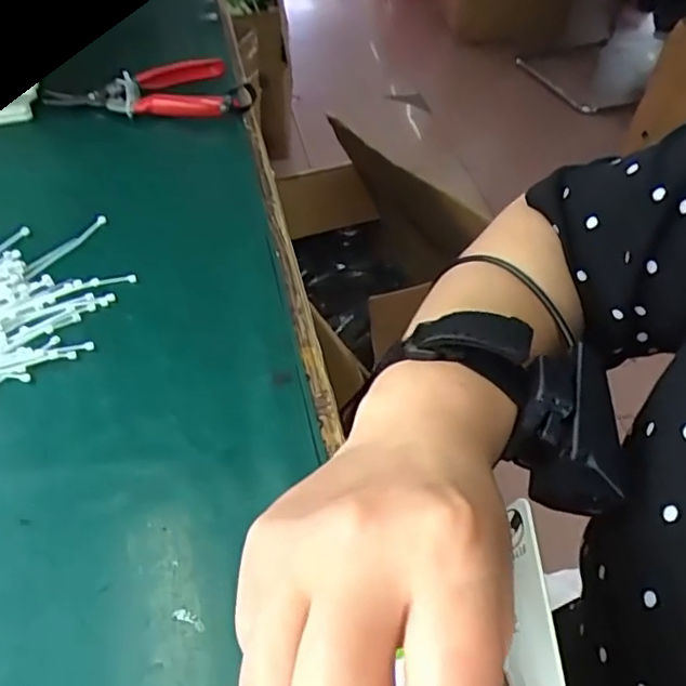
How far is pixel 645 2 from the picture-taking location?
227.2 centimetres

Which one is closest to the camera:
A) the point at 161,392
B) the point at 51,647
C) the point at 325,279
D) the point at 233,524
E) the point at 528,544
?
the point at 528,544

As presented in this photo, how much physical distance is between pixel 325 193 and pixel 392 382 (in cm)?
116.7

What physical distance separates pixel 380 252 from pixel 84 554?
1144mm

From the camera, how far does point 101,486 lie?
31.2 centimetres

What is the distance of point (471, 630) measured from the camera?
0.138 metres

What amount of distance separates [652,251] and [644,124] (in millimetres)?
2084

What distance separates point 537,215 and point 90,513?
0.270m

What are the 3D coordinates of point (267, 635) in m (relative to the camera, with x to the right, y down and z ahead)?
(-0.018, 0.072, 0.155)

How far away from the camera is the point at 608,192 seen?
0.999 feet

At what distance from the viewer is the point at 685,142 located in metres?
0.273

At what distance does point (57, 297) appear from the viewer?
39.0 centimetres

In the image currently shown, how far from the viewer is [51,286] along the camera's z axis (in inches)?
15.62

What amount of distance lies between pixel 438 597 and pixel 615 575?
0.129m

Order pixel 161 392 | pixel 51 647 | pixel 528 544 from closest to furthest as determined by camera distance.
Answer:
pixel 528 544 < pixel 51 647 < pixel 161 392

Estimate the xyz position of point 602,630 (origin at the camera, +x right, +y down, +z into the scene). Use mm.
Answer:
(100, 110, 243)

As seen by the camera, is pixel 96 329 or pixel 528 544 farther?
pixel 96 329

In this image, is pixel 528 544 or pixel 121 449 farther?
pixel 121 449

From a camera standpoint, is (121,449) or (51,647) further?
(121,449)

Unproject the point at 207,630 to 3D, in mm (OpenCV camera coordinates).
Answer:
(-57, 121, 267)

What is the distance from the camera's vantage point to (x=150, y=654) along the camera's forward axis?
26.0cm

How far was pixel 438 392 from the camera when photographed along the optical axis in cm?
23.1

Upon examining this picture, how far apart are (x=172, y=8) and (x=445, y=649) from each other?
0.721 m
